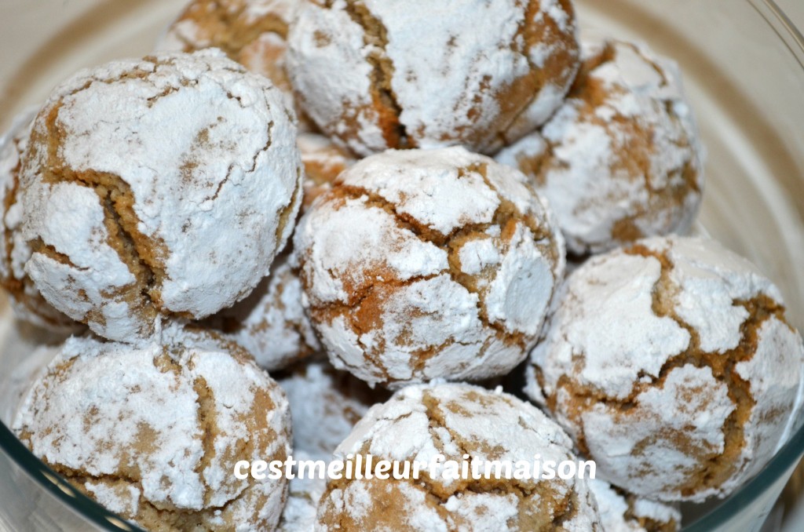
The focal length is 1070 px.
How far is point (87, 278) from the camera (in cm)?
15.0
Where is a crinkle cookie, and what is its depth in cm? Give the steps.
Position in the image: (158, 191)
Edges: (46, 299), (266, 81)
Span in the image = √((266 - 46)² + (299 - 81)²) = 310 px
Real span ≈ 4.4 cm
Distance from the camera = focal length · real span / span in the image = 1070 · 4.4 / 310 = 15.2 cm
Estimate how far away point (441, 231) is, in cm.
15.8
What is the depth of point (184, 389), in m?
0.155
